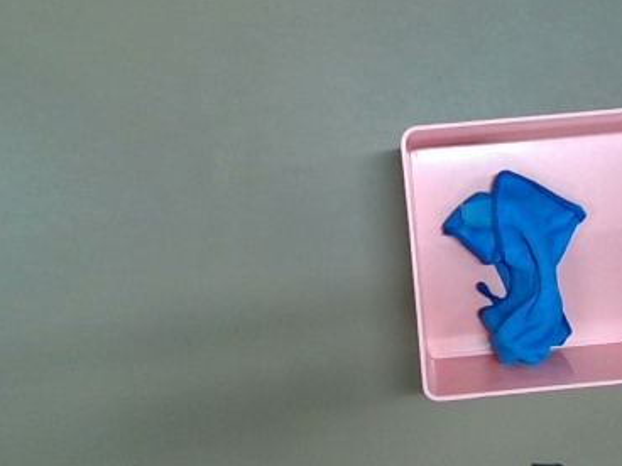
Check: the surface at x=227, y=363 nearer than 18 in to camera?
No
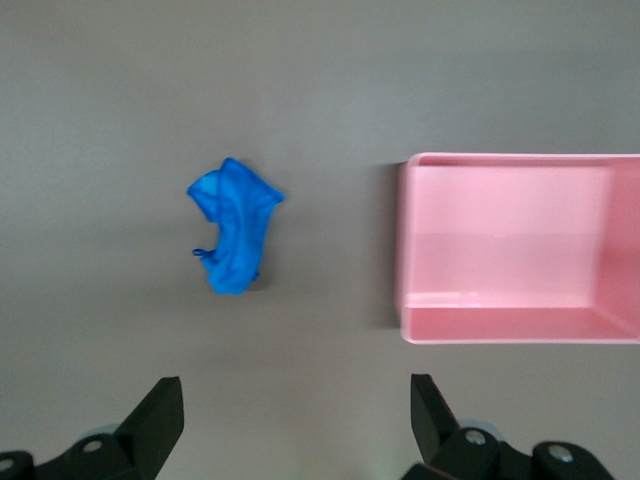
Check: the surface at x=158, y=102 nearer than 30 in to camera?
Yes
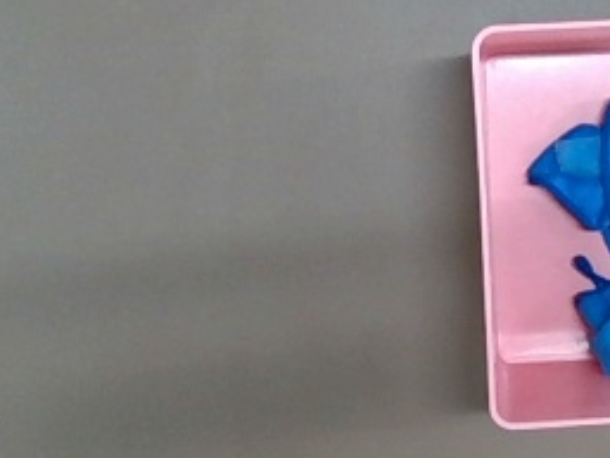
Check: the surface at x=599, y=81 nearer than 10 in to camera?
No
